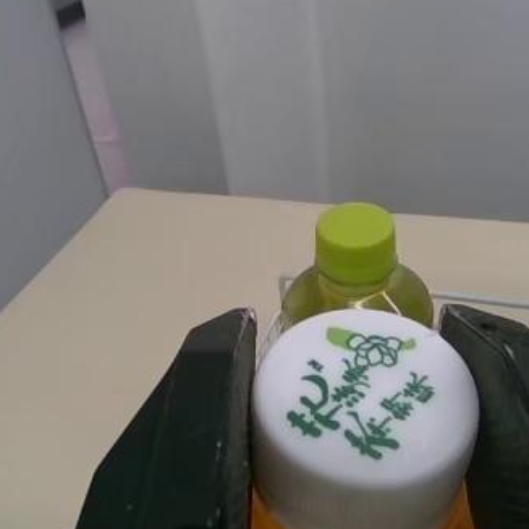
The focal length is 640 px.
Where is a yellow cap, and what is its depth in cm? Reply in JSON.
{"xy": [355, 245], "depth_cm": 22.0}
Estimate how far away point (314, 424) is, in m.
0.08
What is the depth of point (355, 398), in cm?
8.2
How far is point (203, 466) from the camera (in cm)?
6.2
